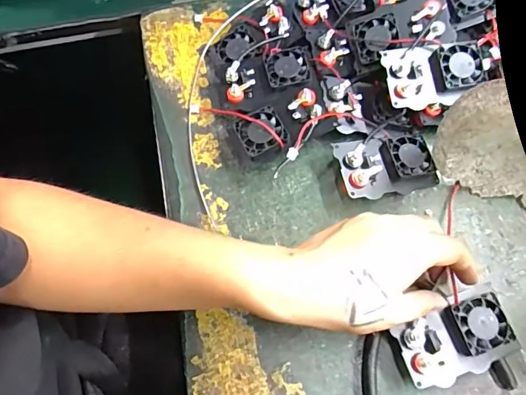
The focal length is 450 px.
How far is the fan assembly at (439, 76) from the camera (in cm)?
41.7
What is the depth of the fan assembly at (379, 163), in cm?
41.0
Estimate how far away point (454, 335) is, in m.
0.338
